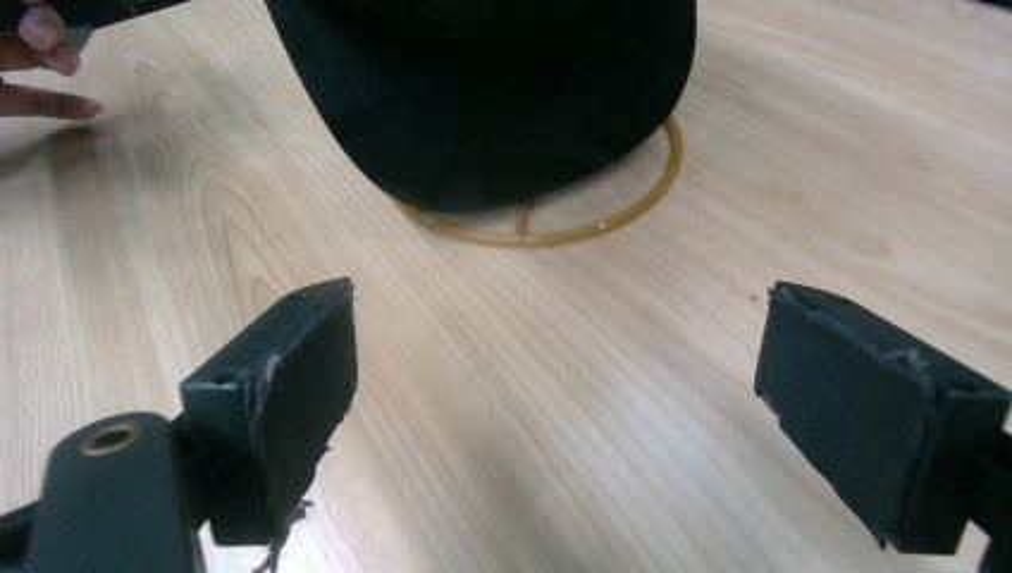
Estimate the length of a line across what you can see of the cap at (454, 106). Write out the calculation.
True size ~ 16.2 cm
Opposite edges: (316, 106), (674, 106)
Apparent size = 674 - 316 = 358 px
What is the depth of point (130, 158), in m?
0.30
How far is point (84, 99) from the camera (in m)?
0.32
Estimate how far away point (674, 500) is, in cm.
16.0
